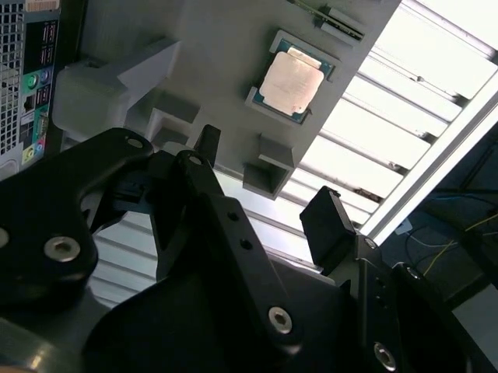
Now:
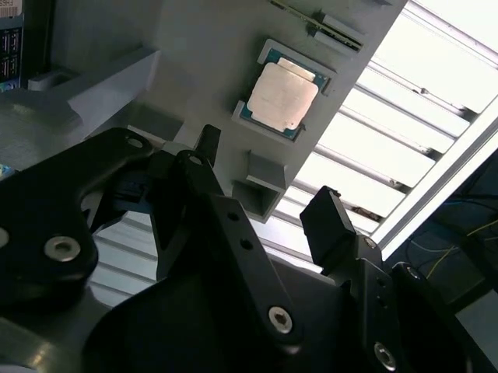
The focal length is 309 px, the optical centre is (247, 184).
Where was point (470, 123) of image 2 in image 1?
[462, 109]
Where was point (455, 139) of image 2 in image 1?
[449, 123]
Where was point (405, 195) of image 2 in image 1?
[403, 177]
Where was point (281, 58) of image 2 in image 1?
[291, 48]
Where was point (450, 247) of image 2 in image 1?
[448, 242]
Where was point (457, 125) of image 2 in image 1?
[450, 110]
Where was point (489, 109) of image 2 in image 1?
[479, 95]
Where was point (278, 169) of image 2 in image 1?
[287, 150]
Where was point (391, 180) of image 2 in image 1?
[390, 163]
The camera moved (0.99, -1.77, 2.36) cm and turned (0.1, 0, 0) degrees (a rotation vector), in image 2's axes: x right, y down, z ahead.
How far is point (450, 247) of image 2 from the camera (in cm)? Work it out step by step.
Match in image 1: (448, 242)
Lens distortion: small
With the camera's turn undone = (448, 242) rotated by (-0.1, 0, 0) degrees = (448, 243)
Disparity in y = 243 - 247 = -4 px, too small to triangulate
Depth ≈ 136.5 cm
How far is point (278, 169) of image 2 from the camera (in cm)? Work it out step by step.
Match in image 1: (287, 150)
Lens distortion: small
With the camera's turn undone = (287, 150) rotated by (-0.1, 0, 0) degrees = (287, 151)
Disparity in y = 151 - 169 = -18 px
Pixels from centre = 151 - 184 = -33 px
Depth = (focal length × move down - pixels from centre × move ahead) / disparity = (309 × (-1.77) - (-33) × 2.36) / (-18) = (-546.93 - (-77.88)) / (-18) = -469.05 / (-18) = 26.1 cm
